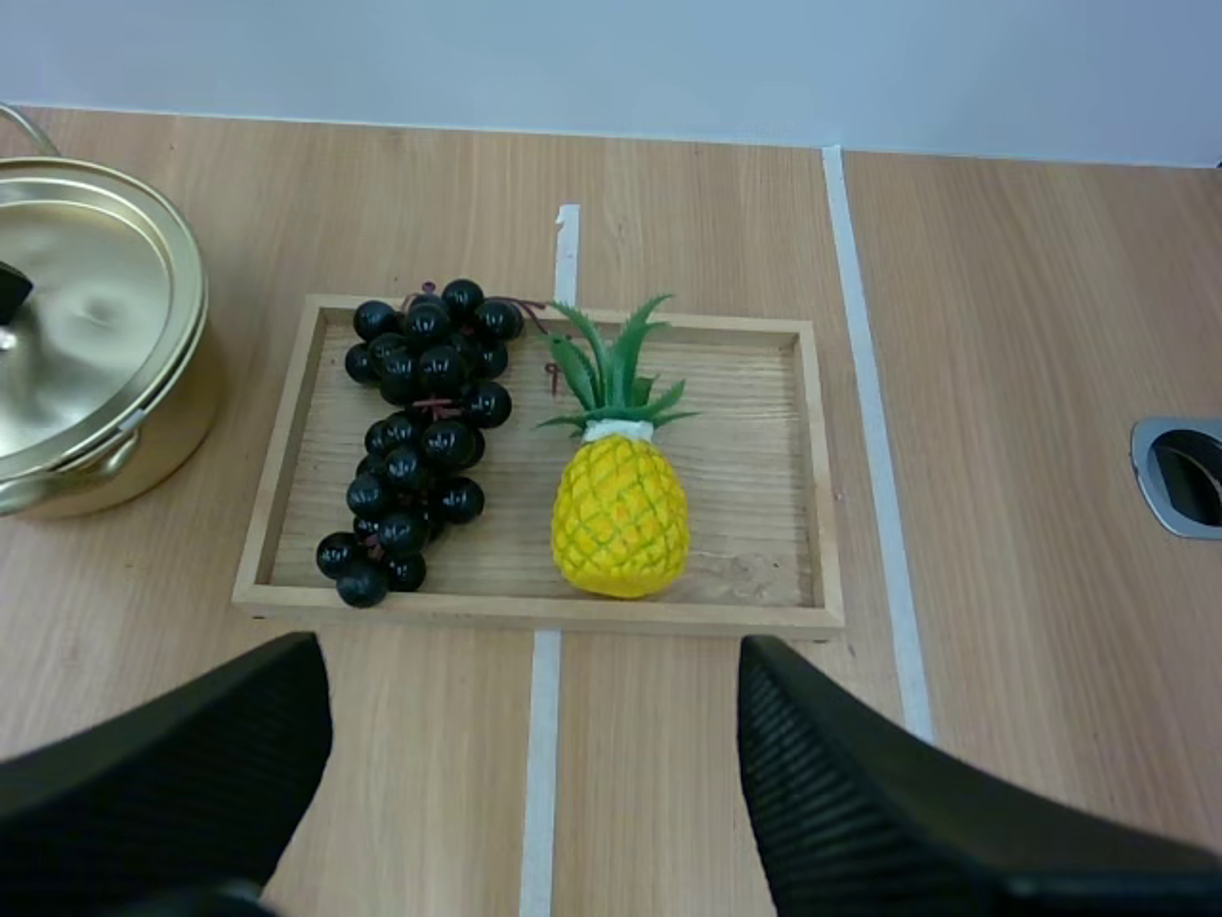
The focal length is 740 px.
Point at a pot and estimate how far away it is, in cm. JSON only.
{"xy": [107, 352], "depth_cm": 30.2}
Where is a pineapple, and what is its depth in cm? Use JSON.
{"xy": [621, 535], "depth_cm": 28.7}
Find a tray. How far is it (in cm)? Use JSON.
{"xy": [749, 459], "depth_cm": 36.7}
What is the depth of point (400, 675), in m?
0.32
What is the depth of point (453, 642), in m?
0.33
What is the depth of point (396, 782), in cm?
30.6
